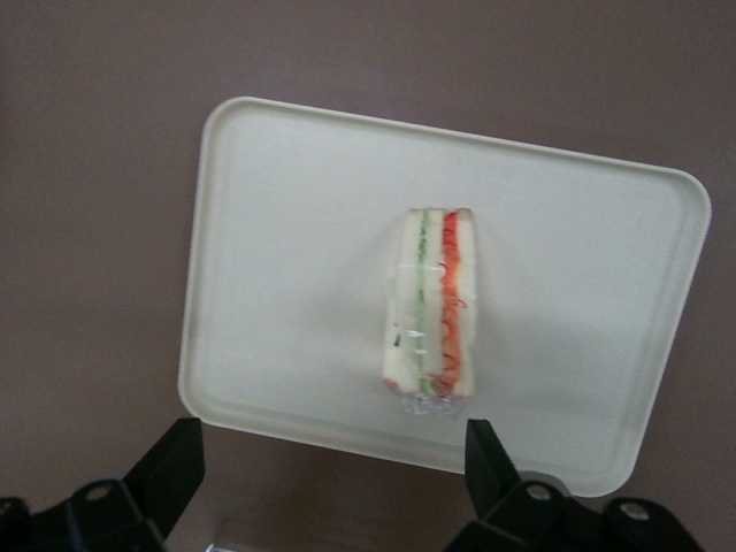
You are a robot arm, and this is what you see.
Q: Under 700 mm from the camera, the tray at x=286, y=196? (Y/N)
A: Y.
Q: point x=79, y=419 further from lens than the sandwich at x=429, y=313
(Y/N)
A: Y.
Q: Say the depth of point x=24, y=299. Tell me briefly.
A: 381 mm.
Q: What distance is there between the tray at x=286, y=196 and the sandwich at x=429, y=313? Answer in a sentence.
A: I get 144 mm.
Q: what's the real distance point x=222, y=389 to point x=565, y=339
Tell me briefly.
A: Estimated: 284 mm.
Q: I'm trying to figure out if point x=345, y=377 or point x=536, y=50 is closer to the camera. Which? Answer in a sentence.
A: Point x=536, y=50 is the nearer one.
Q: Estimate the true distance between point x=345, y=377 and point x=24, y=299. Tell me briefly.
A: Looks like 284 mm.
